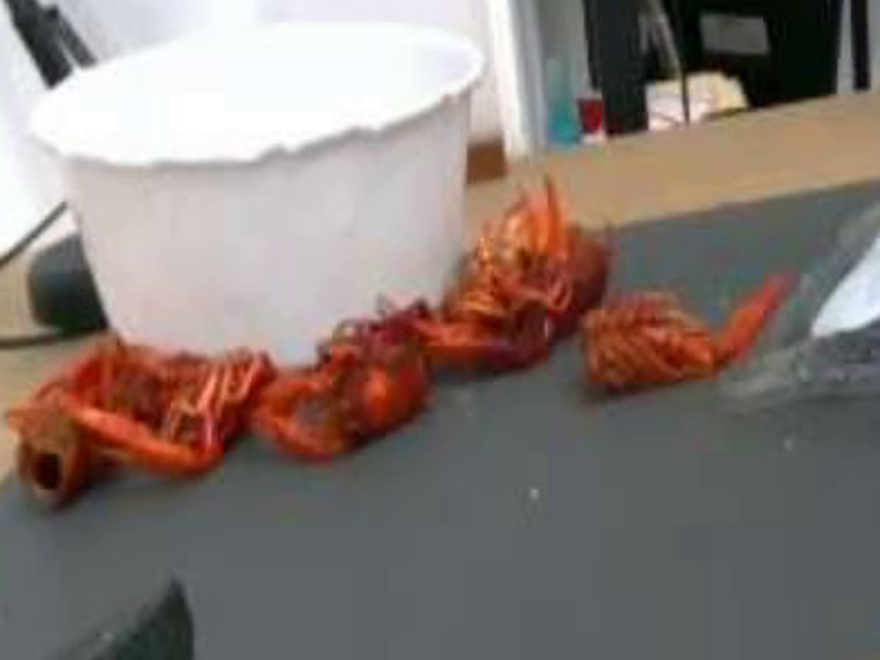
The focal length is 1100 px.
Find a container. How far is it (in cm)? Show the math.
Position in the image: (259, 176)
Endpoints: (68, 193), (461, 193)
Size in pixels = 461 − 68 = 393 px
Real size ≈ 18.2 cm
Depth = focal length × real size / size in pixels = 1100 × 18.2 / 393 = 50.9 cm
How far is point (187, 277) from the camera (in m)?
0.495
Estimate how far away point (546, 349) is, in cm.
49.5
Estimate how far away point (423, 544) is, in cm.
37.7
